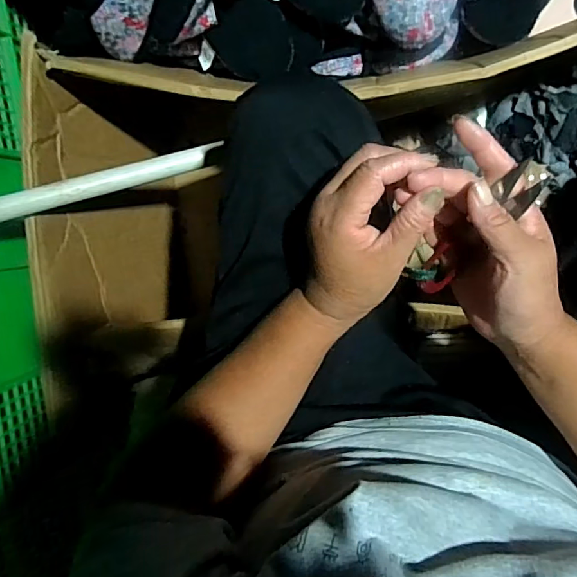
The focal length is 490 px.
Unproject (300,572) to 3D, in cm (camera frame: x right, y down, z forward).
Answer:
(0.7, 13.9, 23.8)

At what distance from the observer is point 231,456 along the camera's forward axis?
36.2cm

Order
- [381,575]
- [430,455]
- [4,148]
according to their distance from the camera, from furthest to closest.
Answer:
[4,148] → [430,455] → [381,575]

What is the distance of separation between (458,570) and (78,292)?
54.1 centimetres

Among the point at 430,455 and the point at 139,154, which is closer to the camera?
the point at 430,455

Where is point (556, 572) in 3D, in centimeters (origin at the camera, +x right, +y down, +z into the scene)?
(13.7, 14.6, 23.2)

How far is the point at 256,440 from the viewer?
36.5cm

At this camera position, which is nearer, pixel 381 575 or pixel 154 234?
pixel 381 575

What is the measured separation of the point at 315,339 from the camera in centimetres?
35.6

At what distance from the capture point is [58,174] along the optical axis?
1.980 ft

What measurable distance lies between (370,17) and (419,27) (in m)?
0.07

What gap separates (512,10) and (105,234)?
1.888 feet

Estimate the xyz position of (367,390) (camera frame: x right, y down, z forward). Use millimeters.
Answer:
(73, 93, 436)

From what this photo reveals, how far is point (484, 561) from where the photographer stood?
24.2cm

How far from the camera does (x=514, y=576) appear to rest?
23.3 centimetres

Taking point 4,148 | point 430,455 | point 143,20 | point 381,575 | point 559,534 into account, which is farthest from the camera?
point 4,148

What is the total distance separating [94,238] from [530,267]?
54.1 cm

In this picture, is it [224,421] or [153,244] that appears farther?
[153,244]

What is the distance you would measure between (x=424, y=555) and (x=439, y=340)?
0.33m

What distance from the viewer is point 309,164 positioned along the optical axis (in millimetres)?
376

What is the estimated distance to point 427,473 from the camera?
0.32 meters

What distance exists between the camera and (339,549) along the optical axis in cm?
24.8

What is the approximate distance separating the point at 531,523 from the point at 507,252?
0.18m
